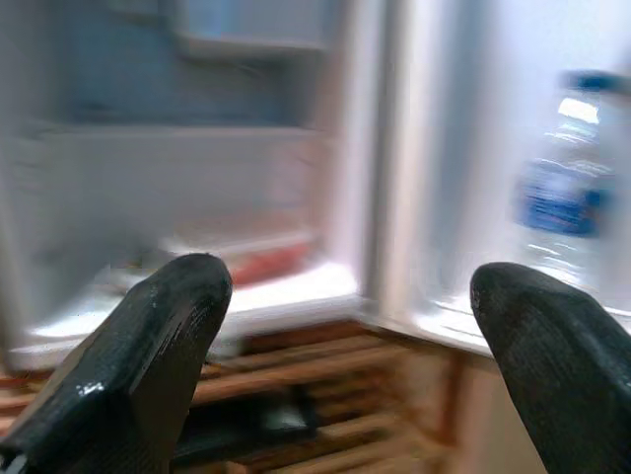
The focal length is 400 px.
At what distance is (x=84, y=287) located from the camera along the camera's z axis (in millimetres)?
488

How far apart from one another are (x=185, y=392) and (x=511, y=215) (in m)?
0.340

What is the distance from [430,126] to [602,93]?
0.129 meters

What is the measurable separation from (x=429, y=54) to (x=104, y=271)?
0.471 meters

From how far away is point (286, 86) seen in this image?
27.77 inches

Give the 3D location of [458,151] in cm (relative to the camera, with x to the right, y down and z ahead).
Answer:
(12.3, -7.4, 35.4)

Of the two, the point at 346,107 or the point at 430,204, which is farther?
the point at 346,107

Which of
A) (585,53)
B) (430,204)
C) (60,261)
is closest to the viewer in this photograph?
(585,53)

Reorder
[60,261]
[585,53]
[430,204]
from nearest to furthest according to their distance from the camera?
[585,53]
[430,204]
[60,261]

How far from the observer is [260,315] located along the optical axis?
0.476m

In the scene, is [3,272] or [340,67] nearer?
[3,272]

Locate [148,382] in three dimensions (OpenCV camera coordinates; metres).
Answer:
(-0.026, 0.023, 0.061)

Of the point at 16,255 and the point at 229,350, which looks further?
the point at 229,350

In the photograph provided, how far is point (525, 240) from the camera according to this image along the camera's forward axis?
33.3cm

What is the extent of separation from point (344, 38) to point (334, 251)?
0.882 feet

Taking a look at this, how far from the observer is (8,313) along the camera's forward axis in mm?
372

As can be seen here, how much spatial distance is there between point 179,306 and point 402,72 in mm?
366

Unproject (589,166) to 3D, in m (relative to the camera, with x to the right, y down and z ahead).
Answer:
(0.197, -0.051, 0.291)

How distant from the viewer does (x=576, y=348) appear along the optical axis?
0.064m

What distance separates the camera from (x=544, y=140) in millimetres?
322

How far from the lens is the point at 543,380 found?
7.2cm

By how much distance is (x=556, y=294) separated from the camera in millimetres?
73

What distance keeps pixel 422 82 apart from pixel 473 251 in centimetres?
16.4
